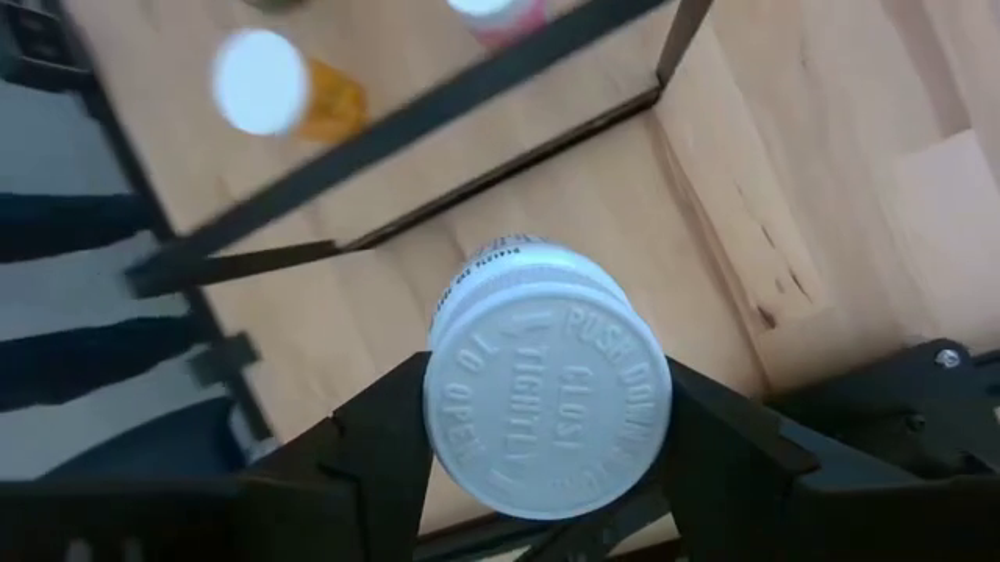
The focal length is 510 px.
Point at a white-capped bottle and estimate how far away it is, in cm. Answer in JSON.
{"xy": [546, 397], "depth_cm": 9.1}
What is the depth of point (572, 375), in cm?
9.0
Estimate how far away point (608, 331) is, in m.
0.089
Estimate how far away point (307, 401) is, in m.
0.371
